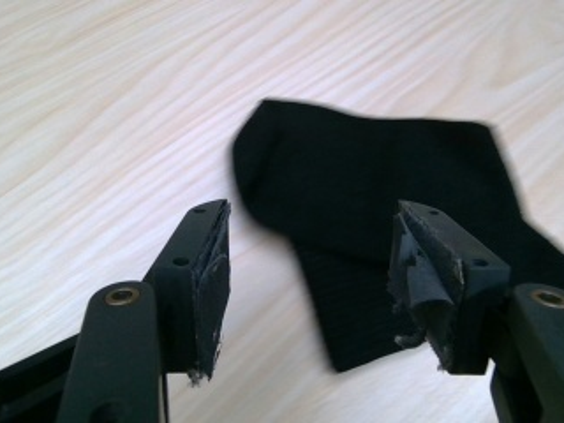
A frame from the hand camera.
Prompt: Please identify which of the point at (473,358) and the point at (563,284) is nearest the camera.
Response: point at (473,358)

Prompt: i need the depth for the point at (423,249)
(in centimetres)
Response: 9.0

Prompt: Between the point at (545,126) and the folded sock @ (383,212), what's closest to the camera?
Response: folded sock @ (383,212)

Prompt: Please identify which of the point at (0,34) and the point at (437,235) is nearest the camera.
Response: point at (437,235)

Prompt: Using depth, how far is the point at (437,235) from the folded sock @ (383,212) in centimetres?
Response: 10.4

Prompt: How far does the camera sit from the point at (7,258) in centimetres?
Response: 16.8

